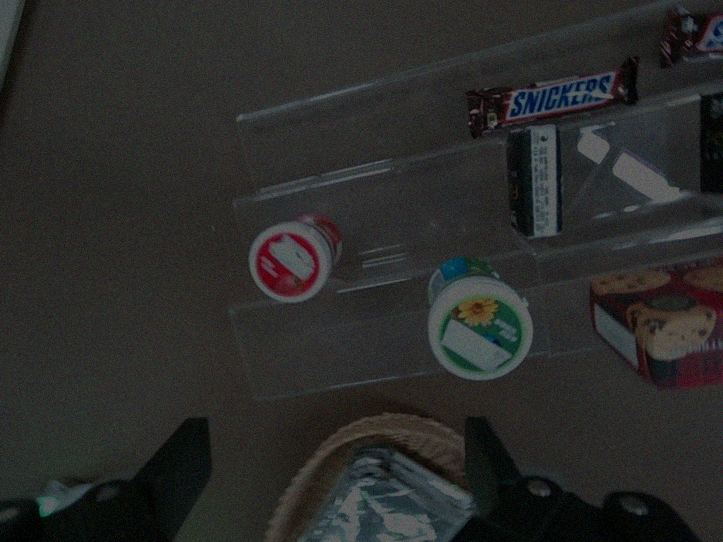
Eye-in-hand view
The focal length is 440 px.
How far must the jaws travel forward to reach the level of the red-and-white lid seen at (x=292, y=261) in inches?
5.8 inches forward.
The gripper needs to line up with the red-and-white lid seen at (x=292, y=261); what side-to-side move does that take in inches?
1.6 inches to the left or so.
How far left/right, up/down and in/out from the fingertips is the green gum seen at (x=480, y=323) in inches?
It needs 2.7 inches to the right, 0.6 inches up and 3.0 inches forward.
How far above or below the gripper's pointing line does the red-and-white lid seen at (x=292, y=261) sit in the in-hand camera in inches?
Offset is 1.6 inches up.
